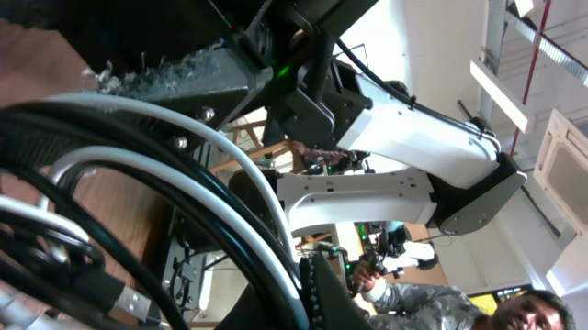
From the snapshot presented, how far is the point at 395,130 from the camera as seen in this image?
27.5cm

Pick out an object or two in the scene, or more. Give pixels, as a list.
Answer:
- black cable (163, 148)
- white cable (205, 131)

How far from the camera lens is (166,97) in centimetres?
10.8

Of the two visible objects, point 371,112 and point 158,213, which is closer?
point 371,112

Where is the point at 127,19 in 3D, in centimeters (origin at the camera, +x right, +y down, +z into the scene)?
(-7.3, -6.3, 12.8)

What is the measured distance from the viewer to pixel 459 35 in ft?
12.68

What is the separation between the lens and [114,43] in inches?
5.32

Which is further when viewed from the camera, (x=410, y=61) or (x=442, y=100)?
(x=442, y=100)

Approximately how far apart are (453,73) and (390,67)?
3.115 ft

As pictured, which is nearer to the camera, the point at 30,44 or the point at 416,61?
the point at 30,44

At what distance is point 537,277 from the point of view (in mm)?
3752

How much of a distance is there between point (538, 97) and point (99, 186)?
458.3 centimetres

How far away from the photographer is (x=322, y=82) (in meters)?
0.22

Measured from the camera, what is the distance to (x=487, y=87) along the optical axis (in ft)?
12.76

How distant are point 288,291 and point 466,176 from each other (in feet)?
1.04

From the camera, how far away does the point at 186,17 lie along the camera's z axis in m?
0.12

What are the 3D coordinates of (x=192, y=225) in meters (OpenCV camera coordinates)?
(-0.140, 0.080, 0.400)

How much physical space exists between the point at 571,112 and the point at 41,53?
14.305 feet
